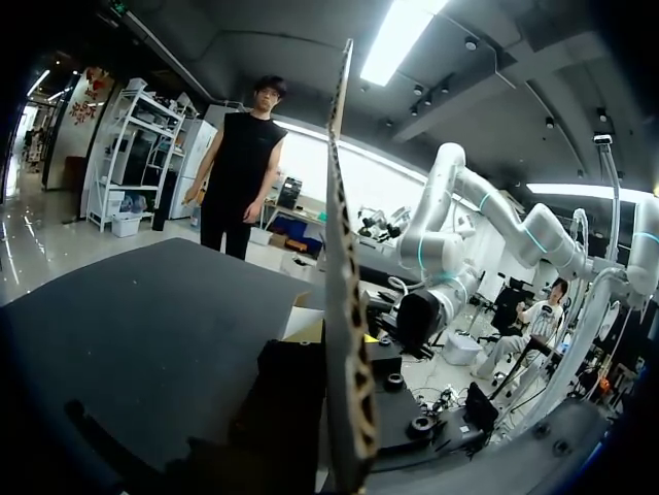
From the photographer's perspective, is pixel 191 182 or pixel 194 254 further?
pixel 191 182

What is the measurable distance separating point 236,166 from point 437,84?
9.939ft

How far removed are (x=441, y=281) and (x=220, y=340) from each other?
18.87 inches

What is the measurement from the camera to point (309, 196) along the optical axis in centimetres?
478.8

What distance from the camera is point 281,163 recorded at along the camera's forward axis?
4.659 meters

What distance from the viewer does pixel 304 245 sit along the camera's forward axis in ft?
14.735

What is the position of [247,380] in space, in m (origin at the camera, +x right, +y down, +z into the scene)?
(-0.117, 0.192, 0.243)

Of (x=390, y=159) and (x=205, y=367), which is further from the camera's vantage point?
(x=390, y=159)

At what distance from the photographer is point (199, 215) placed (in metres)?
3.238

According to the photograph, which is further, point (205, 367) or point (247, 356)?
point (247, 356)

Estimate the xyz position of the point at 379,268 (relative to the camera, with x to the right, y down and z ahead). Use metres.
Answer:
(0.326, 0.180, 1.444)

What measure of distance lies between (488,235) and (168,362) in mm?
6536

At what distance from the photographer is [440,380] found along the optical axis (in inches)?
57.18

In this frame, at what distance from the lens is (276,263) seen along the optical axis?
126.30 inches

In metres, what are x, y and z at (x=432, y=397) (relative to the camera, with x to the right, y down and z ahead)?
(0.771, 1.180, 1.203)

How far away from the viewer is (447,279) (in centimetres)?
45.4

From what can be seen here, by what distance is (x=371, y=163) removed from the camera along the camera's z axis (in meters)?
4.822

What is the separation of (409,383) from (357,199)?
408.2cm

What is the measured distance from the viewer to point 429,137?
156.41 inches

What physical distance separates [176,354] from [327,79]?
14.086ft

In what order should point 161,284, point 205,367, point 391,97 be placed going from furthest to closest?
point 391,97
point 161,284
point 205,367

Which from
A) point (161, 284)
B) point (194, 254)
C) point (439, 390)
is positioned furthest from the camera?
point (439, 390)

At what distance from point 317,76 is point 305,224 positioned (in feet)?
9.979
